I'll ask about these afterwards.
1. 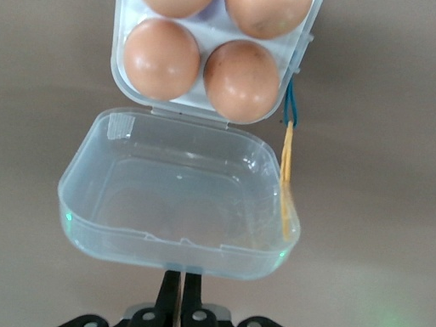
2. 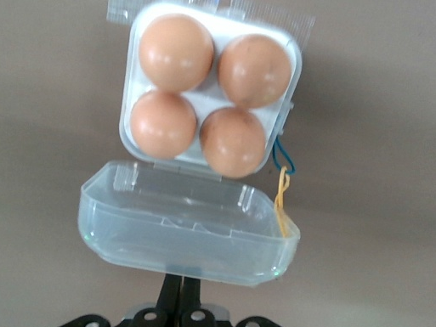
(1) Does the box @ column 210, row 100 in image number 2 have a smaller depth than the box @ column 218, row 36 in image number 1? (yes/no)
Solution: no
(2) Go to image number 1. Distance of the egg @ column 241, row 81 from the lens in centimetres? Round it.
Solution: 18
